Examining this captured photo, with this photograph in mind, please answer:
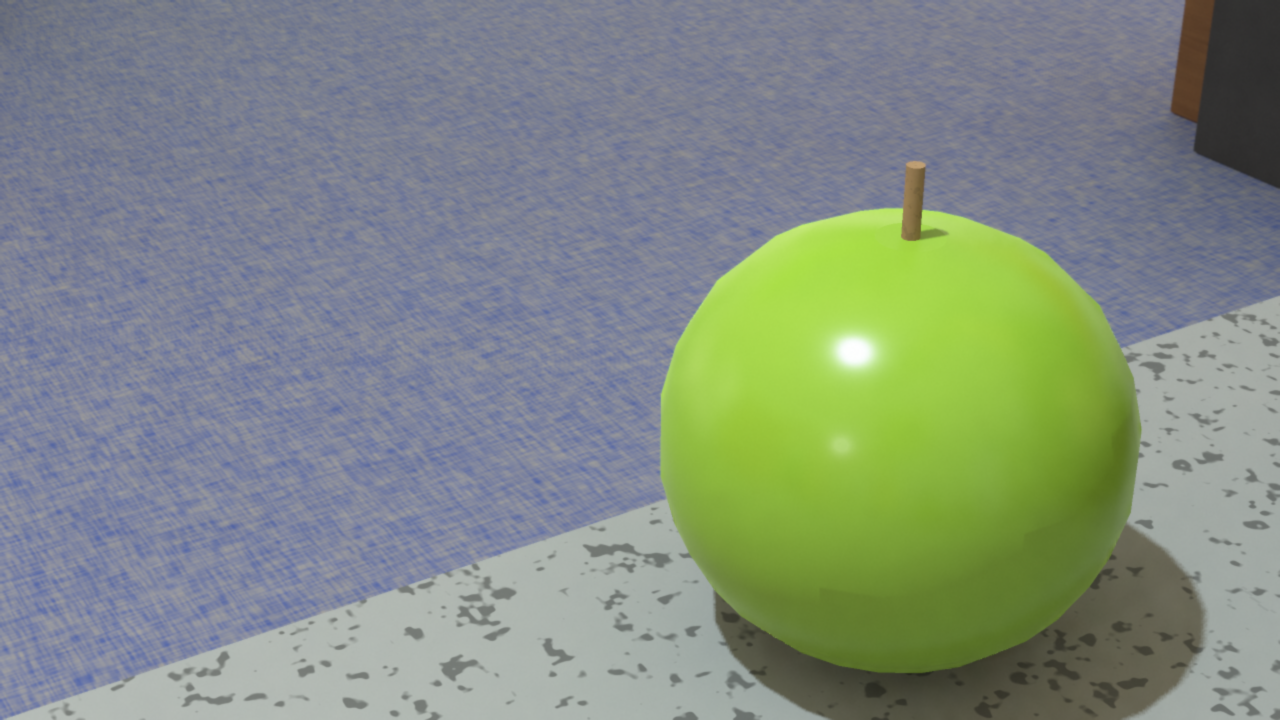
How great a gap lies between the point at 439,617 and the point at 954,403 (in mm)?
87

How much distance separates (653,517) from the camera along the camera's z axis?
31.2 cm

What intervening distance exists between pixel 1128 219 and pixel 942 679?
6.622 ft

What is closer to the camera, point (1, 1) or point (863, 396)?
point (863, 396)

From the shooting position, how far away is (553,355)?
192.6 centimetres

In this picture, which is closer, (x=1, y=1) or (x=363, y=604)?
(x=363, y=604)

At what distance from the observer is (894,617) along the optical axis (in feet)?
0.821

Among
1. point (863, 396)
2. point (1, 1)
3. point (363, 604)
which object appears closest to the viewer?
point (863, 396)

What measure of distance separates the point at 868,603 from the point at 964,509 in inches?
0.70

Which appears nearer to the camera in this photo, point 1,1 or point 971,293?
point 971,293

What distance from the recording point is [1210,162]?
2.370m

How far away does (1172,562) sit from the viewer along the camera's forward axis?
0.301 metres

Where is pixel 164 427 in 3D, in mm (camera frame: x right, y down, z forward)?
(-429, 61, 1799)

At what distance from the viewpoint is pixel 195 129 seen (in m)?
2.453

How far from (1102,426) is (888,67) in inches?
96.89

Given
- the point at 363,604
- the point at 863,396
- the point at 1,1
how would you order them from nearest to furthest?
the point at 863,396
the point at 363,604
the point at 1,1

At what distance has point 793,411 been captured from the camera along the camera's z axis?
9.71 inches

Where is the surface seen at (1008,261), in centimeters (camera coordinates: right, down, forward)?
(4.8, -1.3, 25.8)

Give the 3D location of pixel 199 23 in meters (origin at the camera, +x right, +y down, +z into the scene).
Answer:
(-0.623, -0.476, 2.818)

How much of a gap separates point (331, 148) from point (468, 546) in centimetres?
90.3

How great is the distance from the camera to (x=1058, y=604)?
25.8 cm

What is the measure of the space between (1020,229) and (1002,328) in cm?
198.7

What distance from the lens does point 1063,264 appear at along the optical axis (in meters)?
2.114
